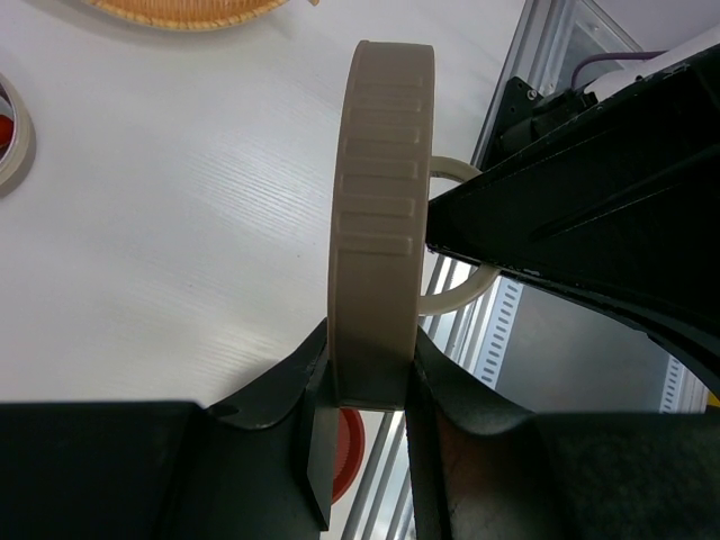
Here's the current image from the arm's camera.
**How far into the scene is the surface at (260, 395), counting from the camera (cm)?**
8.2 centimetres

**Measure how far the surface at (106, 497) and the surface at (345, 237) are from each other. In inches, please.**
2.6 inches

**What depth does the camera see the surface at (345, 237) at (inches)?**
3.6 inches

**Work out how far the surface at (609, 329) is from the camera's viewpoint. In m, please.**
0.649 metres

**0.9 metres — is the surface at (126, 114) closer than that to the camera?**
yes

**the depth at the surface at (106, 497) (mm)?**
30 millimetres

